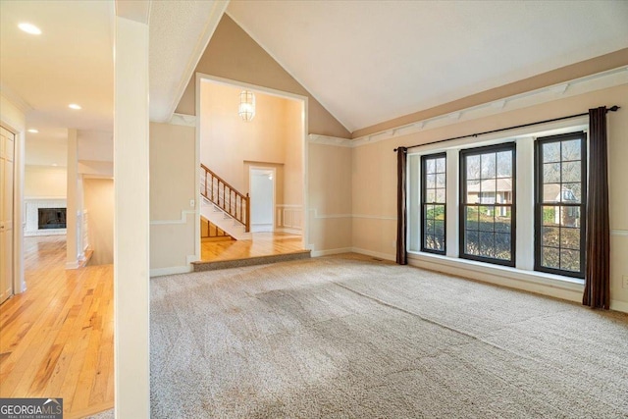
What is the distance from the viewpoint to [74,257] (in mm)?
5461

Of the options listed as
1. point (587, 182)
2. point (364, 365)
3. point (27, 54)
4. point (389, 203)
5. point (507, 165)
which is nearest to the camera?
point (364, 365)

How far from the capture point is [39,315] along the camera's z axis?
3.24 meters

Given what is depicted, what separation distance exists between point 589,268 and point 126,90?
4.63 m

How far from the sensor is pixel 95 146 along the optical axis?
5.91m

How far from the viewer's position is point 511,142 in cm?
425

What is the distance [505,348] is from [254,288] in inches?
117

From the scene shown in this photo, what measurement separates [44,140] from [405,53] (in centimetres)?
756

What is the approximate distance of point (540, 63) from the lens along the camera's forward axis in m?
3.66

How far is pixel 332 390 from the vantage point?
6.15 ft

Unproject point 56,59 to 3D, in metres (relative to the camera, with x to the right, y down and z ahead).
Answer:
(-2.51, -1.46, 2.82)

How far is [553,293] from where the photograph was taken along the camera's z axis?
3.70m

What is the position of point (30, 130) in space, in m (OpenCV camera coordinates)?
(-5.38, -1.49, 5.50)

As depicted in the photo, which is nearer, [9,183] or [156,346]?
[156,346]

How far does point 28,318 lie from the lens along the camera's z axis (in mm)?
3160

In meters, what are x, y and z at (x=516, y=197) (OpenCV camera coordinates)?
(2.92, -0.17, 4.16)

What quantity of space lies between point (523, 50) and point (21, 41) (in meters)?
5.29

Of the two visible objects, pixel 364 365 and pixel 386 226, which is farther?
pixel 386 226

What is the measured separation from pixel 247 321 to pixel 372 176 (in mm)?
4333

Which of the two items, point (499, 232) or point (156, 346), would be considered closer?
point (156, 346)

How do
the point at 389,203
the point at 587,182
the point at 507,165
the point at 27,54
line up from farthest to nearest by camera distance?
the point at 389,203, the point at 507,165, the point at 587,182, the point at 27,54

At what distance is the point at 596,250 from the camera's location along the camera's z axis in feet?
10.6

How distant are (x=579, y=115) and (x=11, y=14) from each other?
5561 mm
